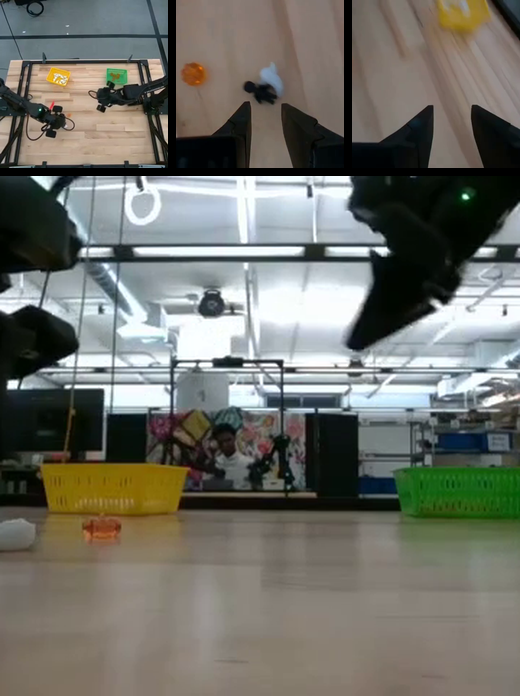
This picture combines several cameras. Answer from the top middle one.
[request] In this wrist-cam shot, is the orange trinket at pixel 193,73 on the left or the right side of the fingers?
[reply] left
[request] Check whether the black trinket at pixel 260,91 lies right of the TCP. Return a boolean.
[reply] false
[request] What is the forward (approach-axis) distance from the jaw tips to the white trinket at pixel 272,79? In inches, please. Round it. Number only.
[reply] 2
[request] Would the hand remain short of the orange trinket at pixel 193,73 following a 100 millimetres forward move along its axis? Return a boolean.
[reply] false
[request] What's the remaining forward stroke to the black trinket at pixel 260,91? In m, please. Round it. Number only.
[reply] 0.04
